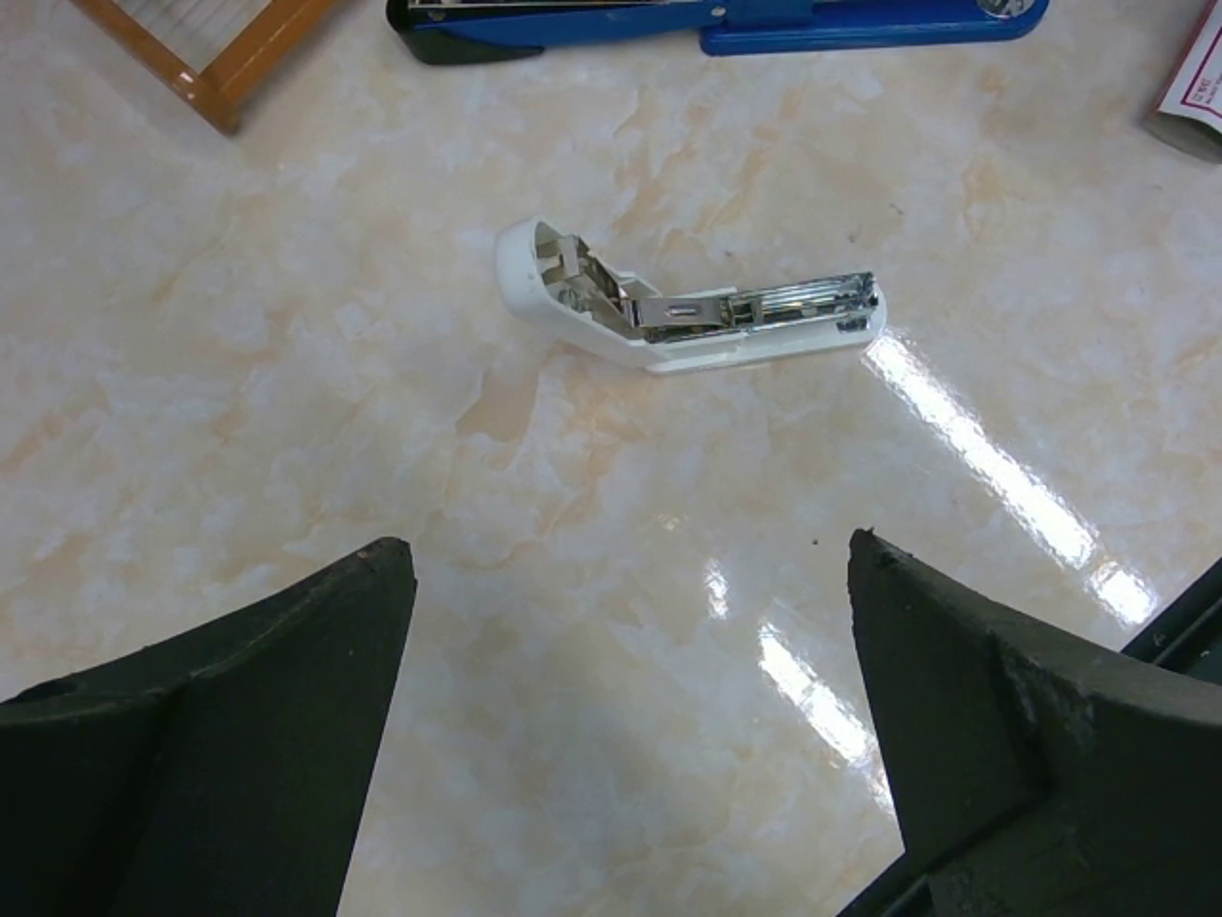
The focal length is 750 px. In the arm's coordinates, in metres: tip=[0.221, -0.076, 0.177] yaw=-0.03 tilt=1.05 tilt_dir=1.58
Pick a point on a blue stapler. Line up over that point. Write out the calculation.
Blue stapler: pixel (443, 29)
Where the gripper would land: (662, 574)
Gap right in the picture ≈ -0.091 m
Gap up in the picture ≈ 0.234 m
Picture right, in the arm's axes = (cos(yaw), sin(yaw)) = (cos(-0.03), sin(-0.03)) = (1.000, -0.030)
Picture up, in the arm's axes = (-sin(yaw), cos(yaw)) = (0.030, 1.000)
Move = gap right × picture right + gap up × picture up = -0.091 × (1.000, -0.030) + 0.234 × (0.030, 1.000) = (-0.084, 0.237) m
Target = tip + move = (0.221, -0.076) + (-0.084, 0.237) = (0.137, 0.161) m
Length of the move = √((-0.084)² + 0.237²) = 0.251 m
Lined up before the move (within 0.02 m)? 0.251 ≥ 0.02, so no
